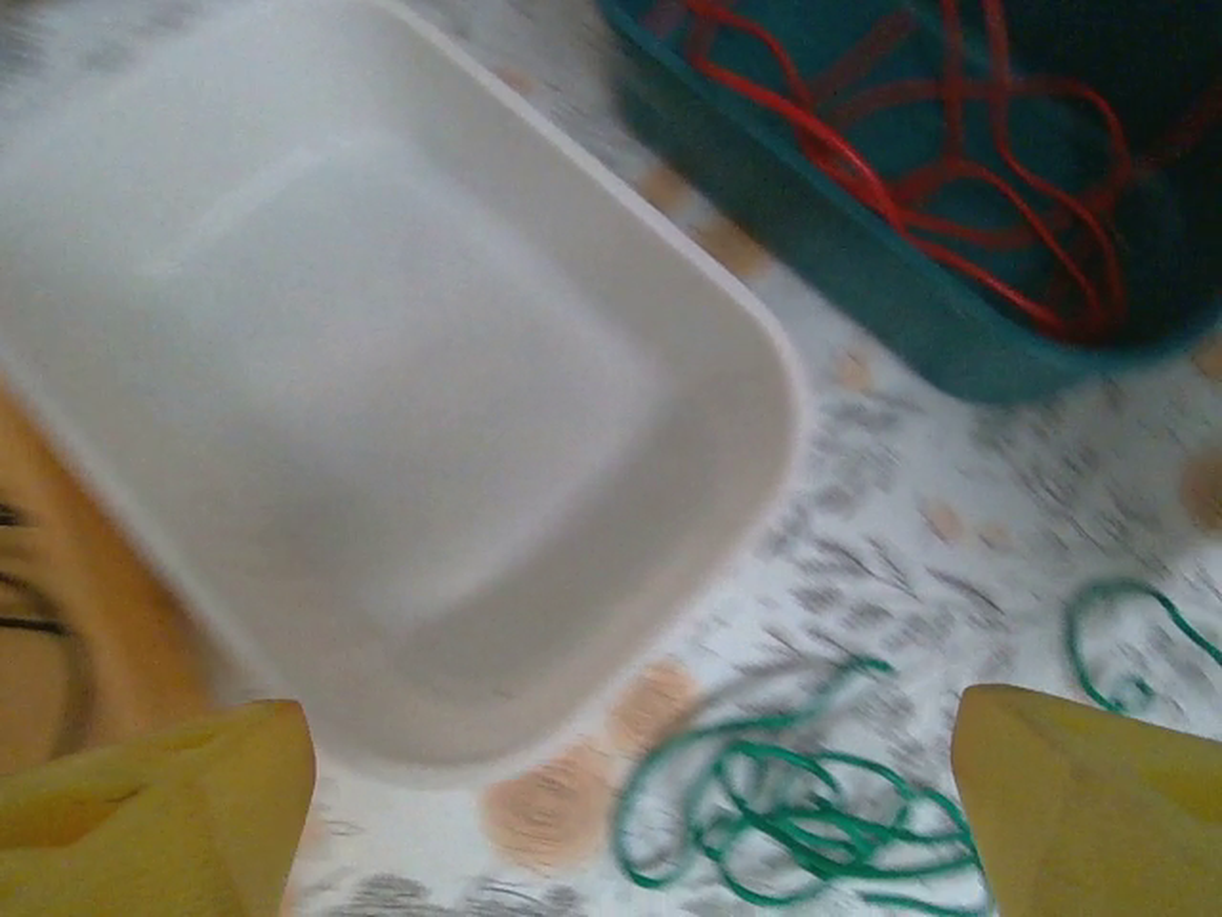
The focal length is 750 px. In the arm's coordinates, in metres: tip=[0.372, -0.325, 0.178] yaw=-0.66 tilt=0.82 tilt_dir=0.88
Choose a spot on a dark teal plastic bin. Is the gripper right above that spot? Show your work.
Dark teal plastic bin: pixel (917, 287)
Where the gripper would land: (618, 738)
Offset right in the image ≈ 0.091 m
Offset up in the image ≈ 0.125 m
Image right, in the arm's axes = (cos(yaw), sin(yaw)) = (cos(-0.66), sin(-0.66)) = (0.790, -0.613)
Image up, in the arm's axes = (-sin(yaw), cos(yaw)) = (0.613, 0.790)
Move = offset right × image right + offset up × image up = 0.091 × (0.790, -0.613) + 0.125 × (0.613, 0.790) = (0.149, 0.043) m
Target = tip + move = (0.372, -0.325) + (0.149, 0.043) = (0.521, -0.282) m
Distance to move = √(0.149² + 0.043²) = 0.155 m
Lined up (within 0.02 m)? 0.155 ≥ 0.02, so no
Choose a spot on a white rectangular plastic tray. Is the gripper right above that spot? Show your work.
White rectangular plastic tray: pixel (384, 383)
Where the gripper would land: (618, 738)
Offset right in the image ≈ -0.083 m
Offset up in the image ≈ 0.122 m
Image right, in the arm's axes = (cos(yaw), sin(yaw)) = (cos(-0.66), sin(-0.66)) = (0.790, -0.613)
Image up, in the arm's axes = (-sin(yaw), cos(yaw)) = (0.613, 0.790)
Move = offset right × image right + offset up × image up = -0.083 × (0.790, -0.613) + 0.122 × (0.613, 0.790) = (0.009, 0.147) m
Target = tip + move = (0.372, -0.325) + (0.009, 0.147) = (0.381, -0.178) m
Distance to move = √(0.009² + 0.147²) = 0.147 m
Lined up (within 0.02 m)? 0.147 ≥ 0.02, so no
